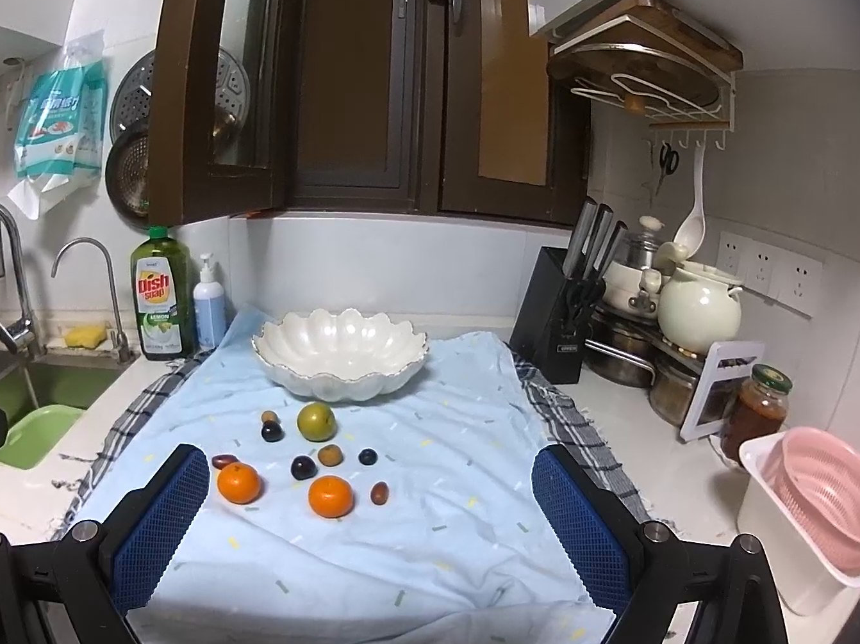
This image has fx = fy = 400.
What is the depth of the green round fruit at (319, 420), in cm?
50.3
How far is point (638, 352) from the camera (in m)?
0.62
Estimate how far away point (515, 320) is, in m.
0.81
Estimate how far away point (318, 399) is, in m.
0.58
